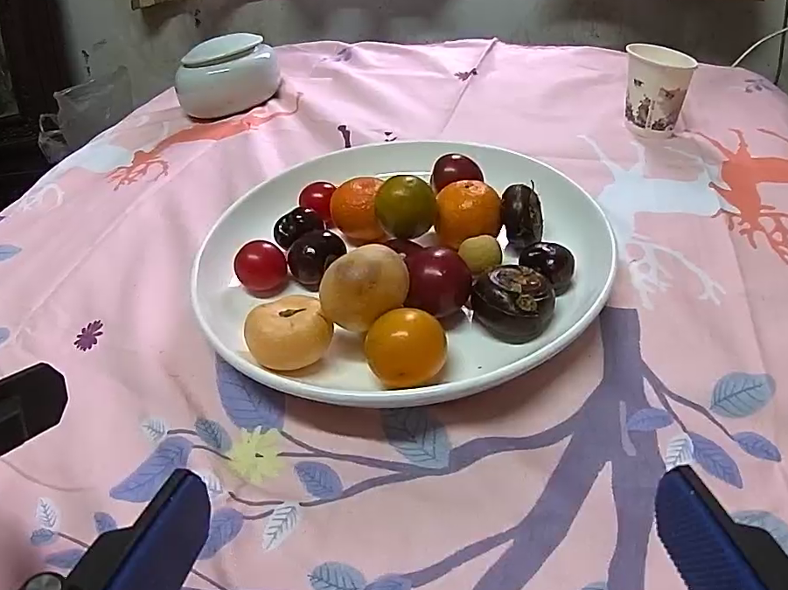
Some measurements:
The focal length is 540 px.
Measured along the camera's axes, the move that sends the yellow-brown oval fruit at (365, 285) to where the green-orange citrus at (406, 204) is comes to 16 millimetres to the right, 51 millimetres up and 58 millimetres forward.
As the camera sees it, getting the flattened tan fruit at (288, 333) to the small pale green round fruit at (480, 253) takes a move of 98 millimetres to the right, 45 millimetres up and 53 millimetres forward.
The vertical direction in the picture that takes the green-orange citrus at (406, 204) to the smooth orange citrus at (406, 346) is down.
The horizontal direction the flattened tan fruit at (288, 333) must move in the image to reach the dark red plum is right.
